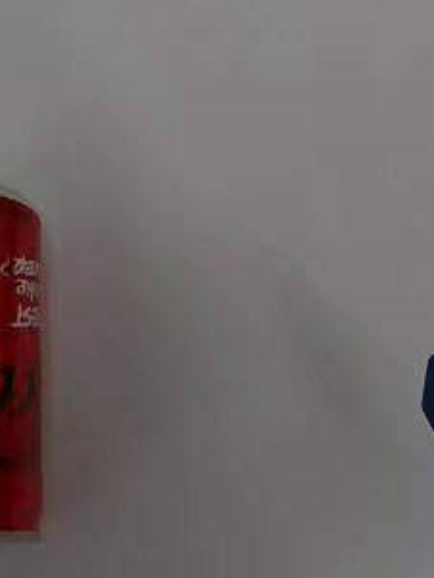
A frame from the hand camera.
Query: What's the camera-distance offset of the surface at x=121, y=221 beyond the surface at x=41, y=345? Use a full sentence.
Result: The surface at x=121, y=221 is farther from the camera than the surface at x=41, y=345 by 1.4 inches.
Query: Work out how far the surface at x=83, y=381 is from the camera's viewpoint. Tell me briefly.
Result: The depth at the surface at x=83, y=381 is 10.2 inches.
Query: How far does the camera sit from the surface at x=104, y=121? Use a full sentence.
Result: From the viewpoint of this photo, the surface at x=104, y=121 is 11.3 inches away.
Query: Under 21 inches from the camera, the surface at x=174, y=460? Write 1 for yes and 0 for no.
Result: 1
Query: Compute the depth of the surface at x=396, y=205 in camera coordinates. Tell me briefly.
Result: The surface at x=396, y=205 is at a depth of 11.0 inches.
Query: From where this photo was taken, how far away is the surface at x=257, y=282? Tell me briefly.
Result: The surface at x=257, y=282 sits 10.6 inches from the camera.
